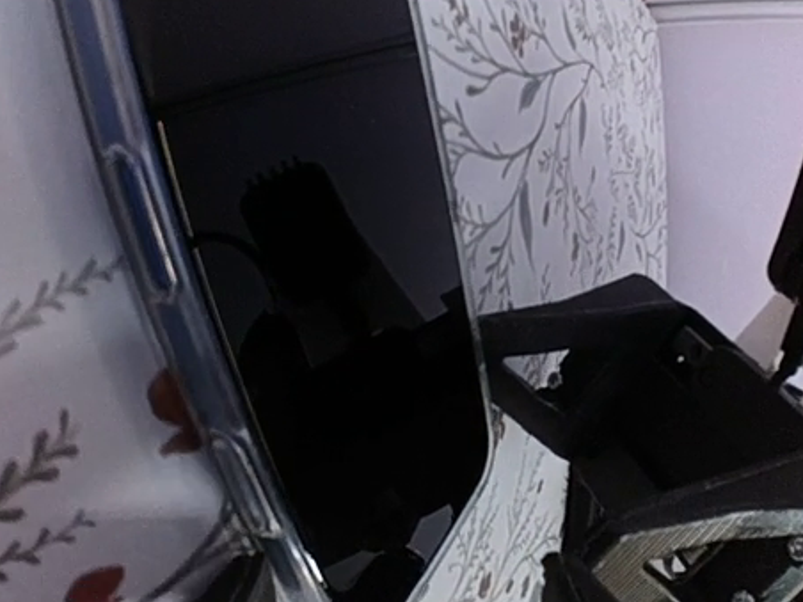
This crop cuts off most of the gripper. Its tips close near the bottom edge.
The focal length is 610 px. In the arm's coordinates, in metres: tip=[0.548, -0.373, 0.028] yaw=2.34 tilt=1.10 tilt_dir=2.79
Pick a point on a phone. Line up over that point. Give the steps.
Phone: pixel (238, 20)
Going straight down, the gripper lands at: (344, 565)
Gap right in the image ≈ -0.024 m
Gap up in the image ≈ 0.087 m
Image right, in the arm's axes = (cos(yaw), sin(yaw)) = (cos(2.34), sin(2.34)) = (-0.696, 0.718)
Image up, in the arm's axes = (-sin(yaw), cos(yaw)) = (-0.718, -0.696)
Move = gap right * image right + gap up * image up = -0.024 * (-0.696, 0.718) + 0.087 * (-0.718, -0.696) = (-0.046, -0.078) m
Target = tip + move = (0.548, -0.373) + (-0.046, -0.078) = (0.502, -0.451) m
Length of the move = sqrt((-0.046)^2 + (-0.078)^2) = 0.091 m
Already lined up (within 0.02 m)? 0.091 >= 0.02, so no
